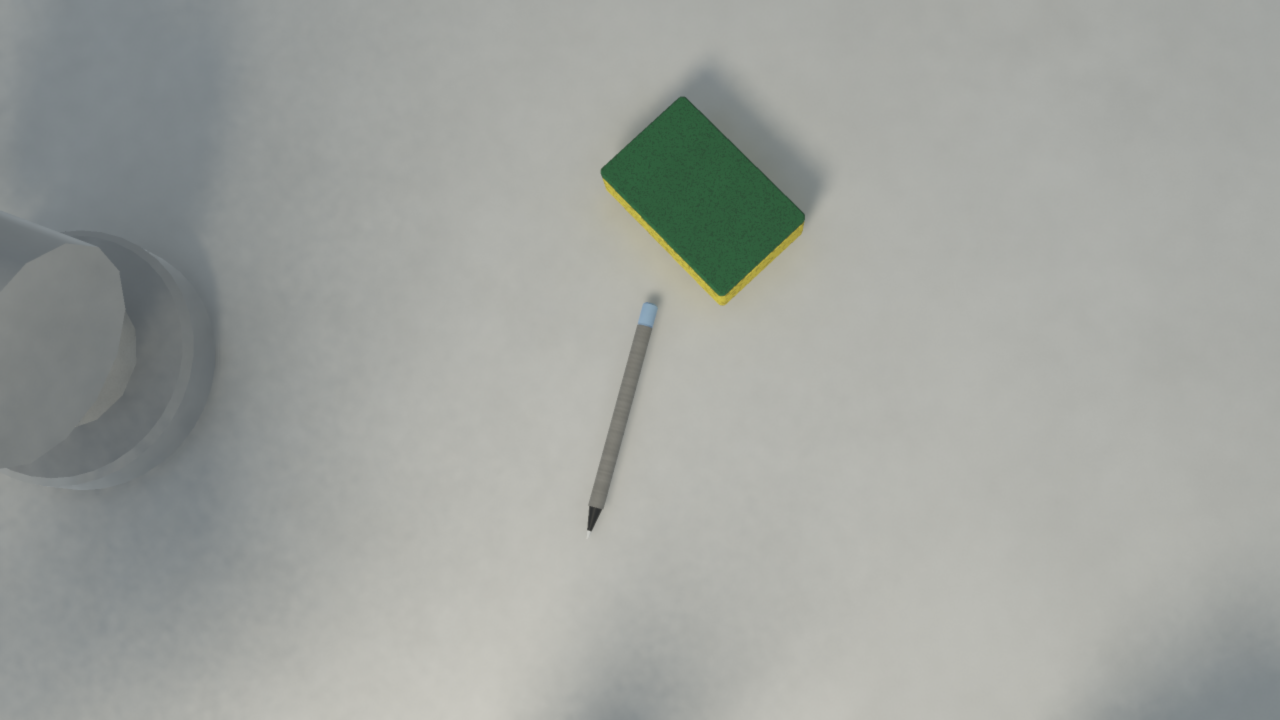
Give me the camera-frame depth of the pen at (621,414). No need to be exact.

64 cm

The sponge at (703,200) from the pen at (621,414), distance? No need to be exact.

12 cm

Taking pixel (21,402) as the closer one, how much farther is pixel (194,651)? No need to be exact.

12 cm

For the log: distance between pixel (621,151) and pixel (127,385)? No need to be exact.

29 cm

